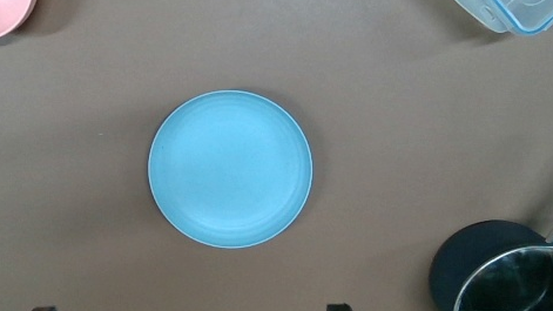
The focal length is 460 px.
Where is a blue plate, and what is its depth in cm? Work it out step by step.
Pixel: (230, 167)
Edge pixels: (148, 168), (311, 168)
Size in the image = 311 - 148 = 163 px
Actual size ≈ 20.2 cm
Depth = focal length · actual size / size in the image = 460 · 20.2 / 163 = 57.0 cm
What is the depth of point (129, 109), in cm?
56.4
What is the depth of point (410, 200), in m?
0.574
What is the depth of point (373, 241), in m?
0.588
